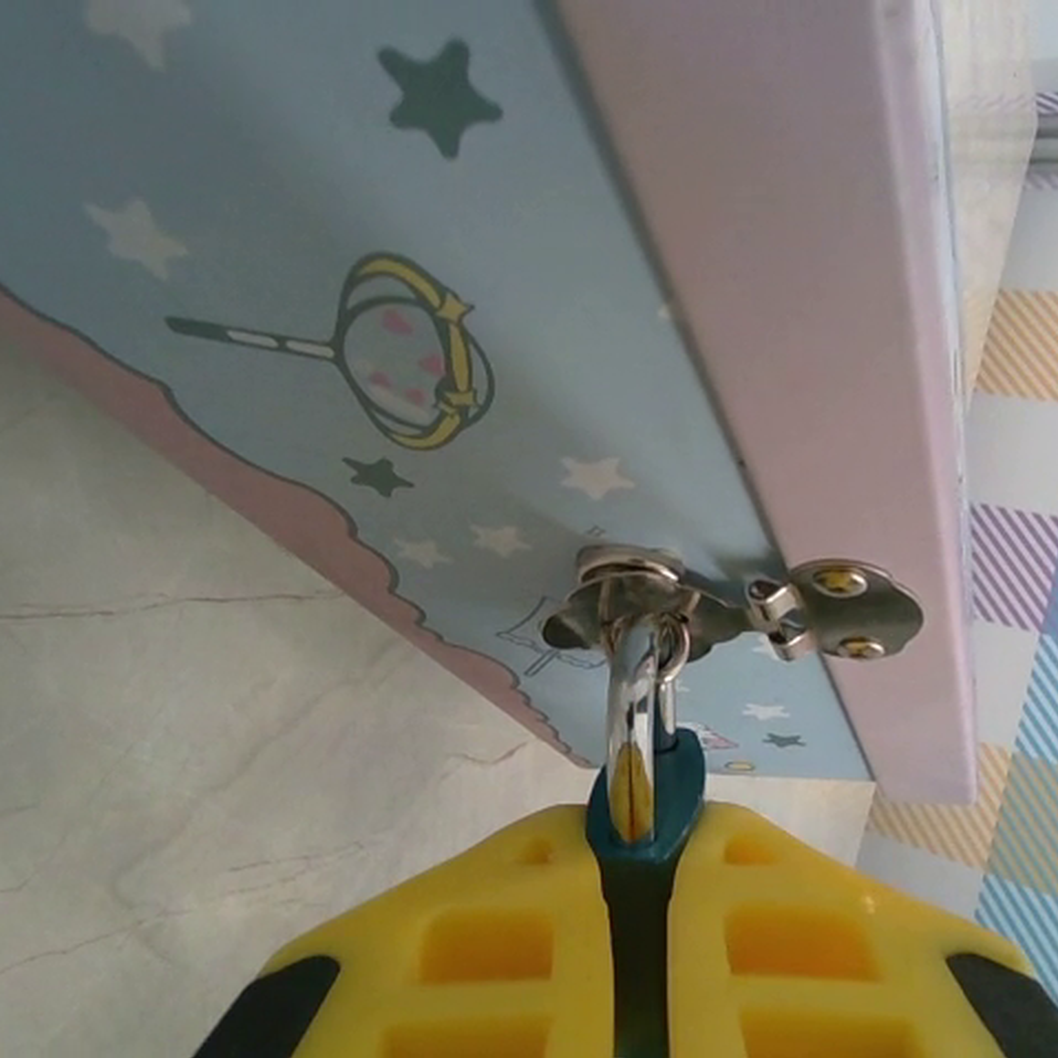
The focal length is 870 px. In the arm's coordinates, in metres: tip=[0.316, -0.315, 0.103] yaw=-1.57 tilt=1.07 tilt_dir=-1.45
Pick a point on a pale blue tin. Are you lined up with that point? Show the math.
Pale blue tin: at (381, 266)
Where the gripper would land if it went straight down: (160, 678)
Gap right in the image ≈ -0.020 m, after correcting for the viewing angle (in raw pixels, the point is right of the landing spot)
Gap up in the image ≈ 0.062 m
Image right, in the arm's axes = (cos(yaw), sin(yaw)) = (cos(-1.57), sin(-1.57)) = (0.001, -1.000)
Image up, in the arm's axes = (-sin(yaw), cos(yaw)) = (1.000, 0.001)
Move = gap right × image right + gap up × image up = -0.020 × (0.001, -1.000) + 0.062 × (1.000, 0.001) = (0.062, 0.020) m
New position = tip + move = (0.316, -0.315) + (0.062, 0.020) = (0.378, -0.295) m
Length of the move = √(0.062² + 0.020²) = 0.065 m
Lined up (within 0.02 m)? 0.065 ≥ 0.02, so no
